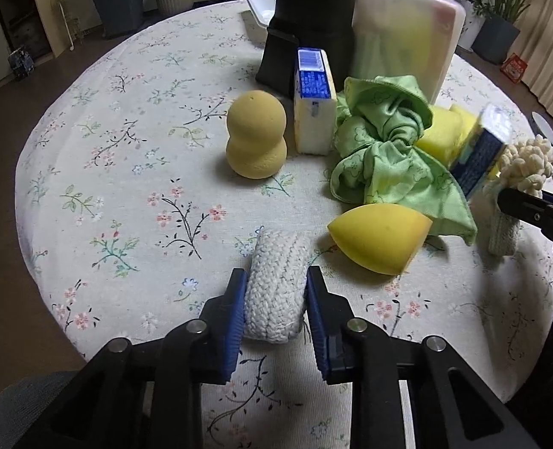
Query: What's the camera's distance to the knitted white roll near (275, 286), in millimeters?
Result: 108 millimeters
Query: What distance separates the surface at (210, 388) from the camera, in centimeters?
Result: 11.1 centimeters
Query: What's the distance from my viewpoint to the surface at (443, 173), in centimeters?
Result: 14.7 centimeters
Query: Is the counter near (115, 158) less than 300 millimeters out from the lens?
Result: yes
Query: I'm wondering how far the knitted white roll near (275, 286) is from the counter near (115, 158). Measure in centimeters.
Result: 16.3 centimeters
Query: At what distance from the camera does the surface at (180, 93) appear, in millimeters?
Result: 215 millimeters
